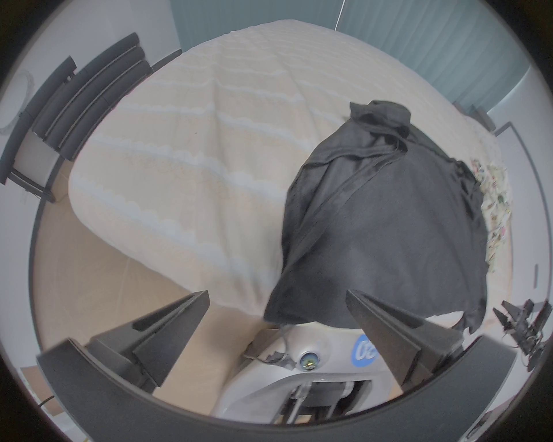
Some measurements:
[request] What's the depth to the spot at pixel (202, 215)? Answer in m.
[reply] Around 0.128 m.
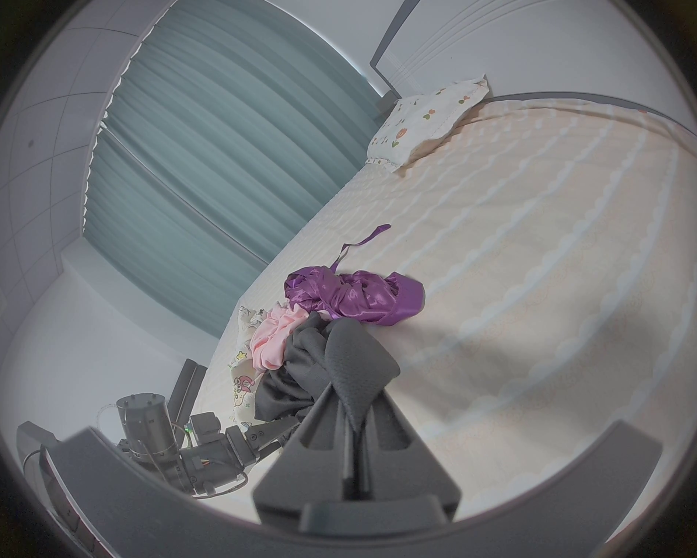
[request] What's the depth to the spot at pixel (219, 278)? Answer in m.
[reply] Around 1.833 m.
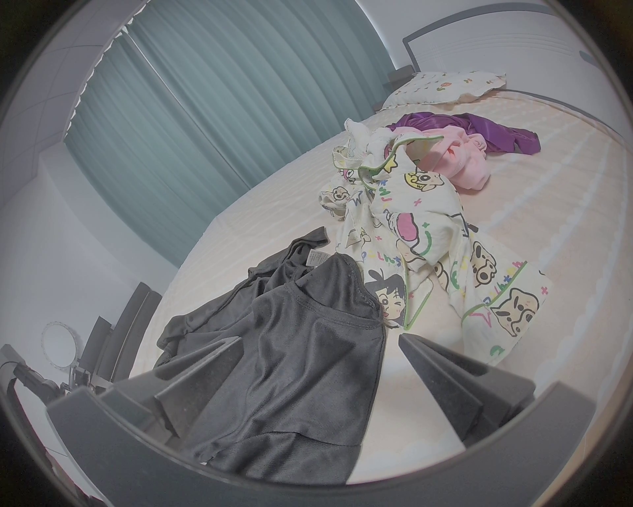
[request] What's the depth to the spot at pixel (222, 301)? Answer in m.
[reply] Around 0.312 m.
